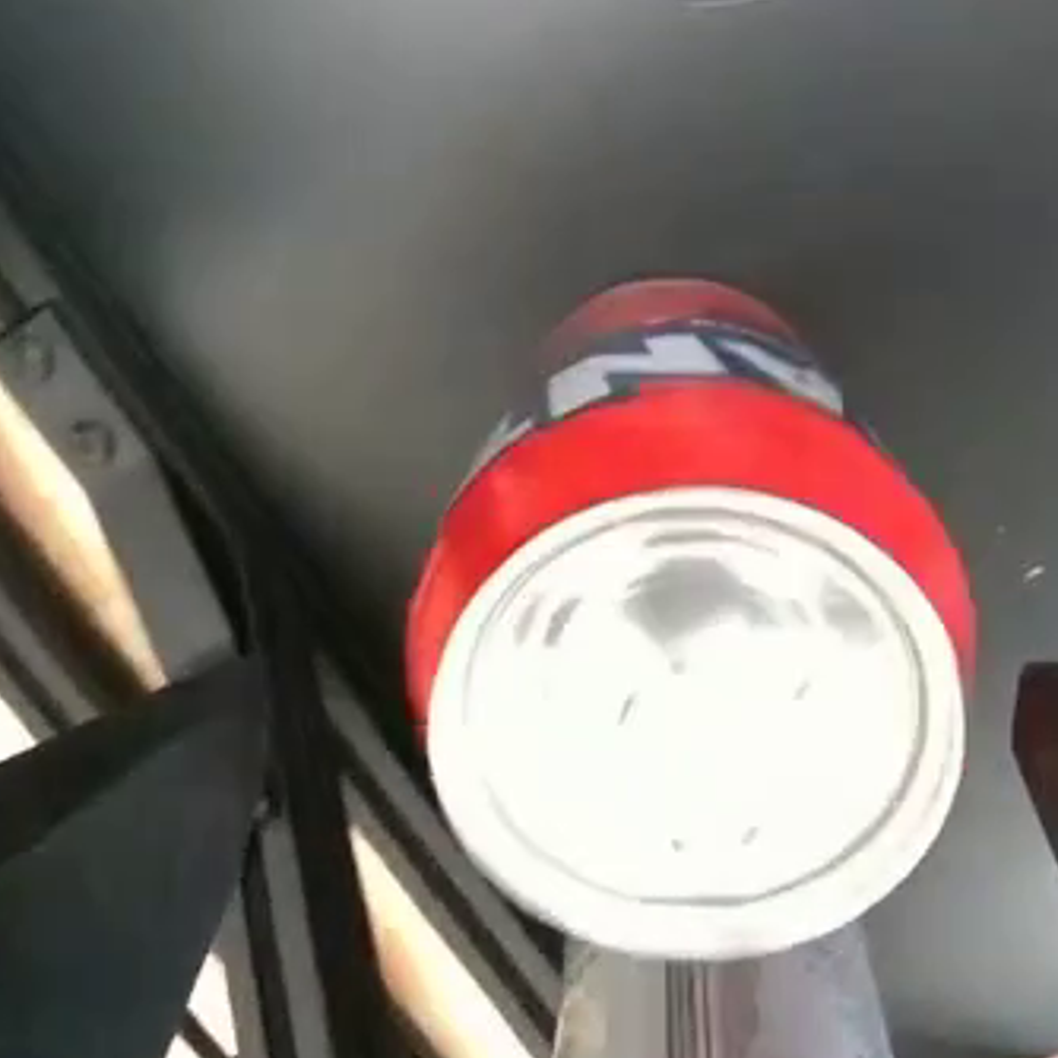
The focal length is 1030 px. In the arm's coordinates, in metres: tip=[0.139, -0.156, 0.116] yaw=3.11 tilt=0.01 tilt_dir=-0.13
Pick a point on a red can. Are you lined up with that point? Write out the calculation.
Red can: at (695, 695)
Going straight down, the gripper lands at: (642, 699)
Offset right in the picture: about 0.005 m
Offset up in the picture: about 0.002 m
Picture right, in the arm's axes = (cos(yaw), sin(yaw)) = (cos(3.11), sin(3.11)) = (-1.000, 0.032)
Picture up, in the arm's axes = (-sin(yaw), cos(yaw)) = (-0.032, -1.000)
Move = offset right * picture right + offset up * picture up = 0.005 * (-1.000, 0.032) + 0.002 * (-0.032, -1.000) = (-0.005, -0.002) m
Goal = tip + move = (0.139, -0.156) + (-0.005, -0.002) = (0.134, -0.158) m
Distance to move = sqrt((-0.005)^2 + (-0.002)^2) = 0.005 m
Lined up (within 0.02 m)? 0.005 < 0.02, so yes
